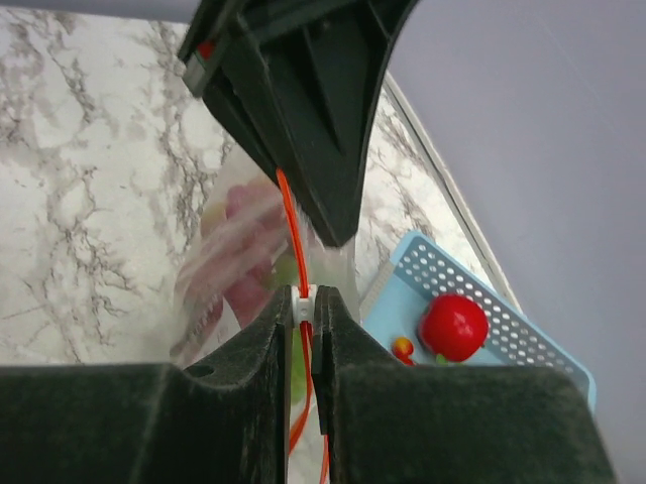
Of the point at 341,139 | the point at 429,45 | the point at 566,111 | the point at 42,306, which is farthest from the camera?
the point at 429,45

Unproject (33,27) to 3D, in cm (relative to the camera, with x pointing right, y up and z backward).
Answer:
(-35.6, 26.5, -48.1)

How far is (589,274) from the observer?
20.52 inches

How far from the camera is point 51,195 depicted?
40.1 centimetres

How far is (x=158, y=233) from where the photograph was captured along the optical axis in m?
0.43

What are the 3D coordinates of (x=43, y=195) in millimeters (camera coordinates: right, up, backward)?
(-285, 49, -398)

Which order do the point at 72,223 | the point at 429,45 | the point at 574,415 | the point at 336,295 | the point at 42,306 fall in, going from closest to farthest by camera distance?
the point at 574,415, the point at 336,295, the point at 42,306, the point at 72,223, the point at 429,45

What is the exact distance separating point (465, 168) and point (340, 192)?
1.838ft

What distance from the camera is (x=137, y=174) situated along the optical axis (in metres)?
0.45

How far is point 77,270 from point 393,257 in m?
0.32

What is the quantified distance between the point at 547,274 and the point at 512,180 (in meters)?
0.15

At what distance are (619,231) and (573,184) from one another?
0.263ft

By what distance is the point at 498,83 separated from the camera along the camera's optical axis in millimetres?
583

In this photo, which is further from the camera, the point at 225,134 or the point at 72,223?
the point at 225,134

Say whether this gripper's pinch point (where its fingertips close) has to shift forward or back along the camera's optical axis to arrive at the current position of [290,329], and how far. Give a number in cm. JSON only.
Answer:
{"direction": "back", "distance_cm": 4.9}

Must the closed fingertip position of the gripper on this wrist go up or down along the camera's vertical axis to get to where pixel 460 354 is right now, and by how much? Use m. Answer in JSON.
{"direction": "down", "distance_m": 0.107}

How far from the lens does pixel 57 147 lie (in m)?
0.42

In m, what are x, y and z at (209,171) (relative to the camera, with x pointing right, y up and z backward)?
(-0.142, 0.089, -0.488)

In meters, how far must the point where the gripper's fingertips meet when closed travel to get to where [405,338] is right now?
0.35

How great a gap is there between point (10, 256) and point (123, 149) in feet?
0.54

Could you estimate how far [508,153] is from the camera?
588 millimetres

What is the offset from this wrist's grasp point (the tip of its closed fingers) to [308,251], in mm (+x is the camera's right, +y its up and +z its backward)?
(0, 15, -15)

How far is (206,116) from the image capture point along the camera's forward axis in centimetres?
52.6

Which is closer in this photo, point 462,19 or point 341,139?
point 341,139

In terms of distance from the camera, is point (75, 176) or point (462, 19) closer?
point (75, 176)

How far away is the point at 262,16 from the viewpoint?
123 millimetres

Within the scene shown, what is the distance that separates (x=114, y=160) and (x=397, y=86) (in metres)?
0.52
